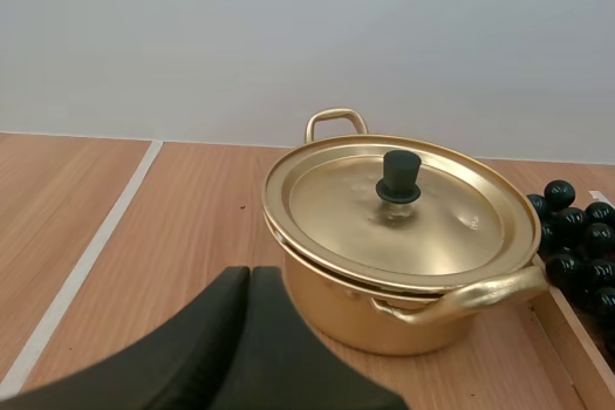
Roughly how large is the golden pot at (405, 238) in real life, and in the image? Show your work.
Real size ≈ 15.6 cm
Opposite edges: (262, 192), (526, 298)
Apparent size = sqrt((526 - 262)^2 + (298 - 192)^2) = 284 px
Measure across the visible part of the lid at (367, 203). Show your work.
Real size ≈ 16.3 cm
Opposite edges: (270, 173), (533, 255)
Apparent size = sqrt((533 - 270)^2 + (255 - 173)^2) = 275 px
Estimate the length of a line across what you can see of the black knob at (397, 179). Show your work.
Real size ≈ 3.2 cm
Opposite edges: (397, 203), (399, 150)
Apparent size = sqrt((399 - 397)^2 + (203 - 150)^2) = 53 px
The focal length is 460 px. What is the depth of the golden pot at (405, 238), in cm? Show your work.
Distance from the camera = focal length * real size / apparent size = 460 * 15.6 / 284 = 25.3 cm
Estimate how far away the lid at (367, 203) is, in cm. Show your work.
Distance from the camera = focal length * real size / apparent size = 460 * 16.3 / 275 = 27.3 cm
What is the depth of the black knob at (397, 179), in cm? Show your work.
Distance from the camera = focal length * real size / apparent size = 460 * 3.2 / 53 = 27.8 cm
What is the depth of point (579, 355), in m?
0.256
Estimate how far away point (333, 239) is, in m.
0.252
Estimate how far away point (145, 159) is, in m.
0.460
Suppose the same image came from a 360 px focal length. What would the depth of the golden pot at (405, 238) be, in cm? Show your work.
Distance from the camera = focal length * real size / apparent size = 360 * 15.6 / 284 = 19.8 cm
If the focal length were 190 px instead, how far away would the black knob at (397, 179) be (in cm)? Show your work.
Distance from the camera = focal length * real size / apparent size = 190 * 3.2 / 53 = 11.5 cm
